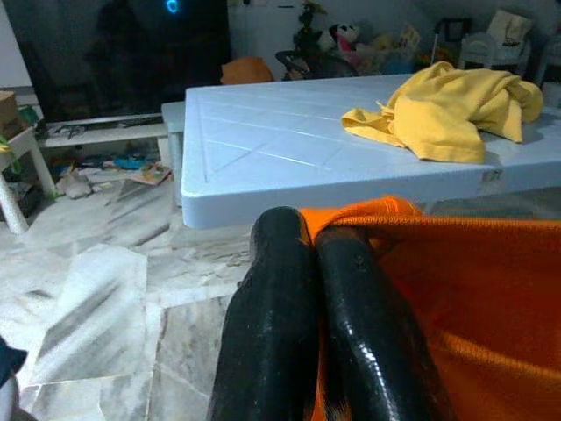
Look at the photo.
Query: Looking at this photo, is the spot at (208, 274) or the spot at (419, 177) farther from where the picture was taken?
Result: The spot at (208, 274).
Query: how far apart the spot at (208, 274) and the spot at (27, 306)
Result: 62.7 centimetres.
Query: If you measured straight from the spot at (155, 238) to the spot at (204, 165) with a ruler, what would you get?
Result: 122.5 centimetres.
Query: Which one is less deep in the scene, the spot at (308, 298) or the spot at (27, 306)?
Result: The spot at (308, 298).
Query: i need the depth for the spot at (155, 238)
Result: 156.9 centimetres.
Query: What's the camera depth reading for the spot at (204, 165)?
Result: 45.2 centimetres.
Query: At what distance from the camera does the spot at (509, 167) appear?
Result: 46.3 centimetres.
Query: Say how far the spot at (308, 298) is from the spot at (419, 177).
Result: 39.3 centimetres.
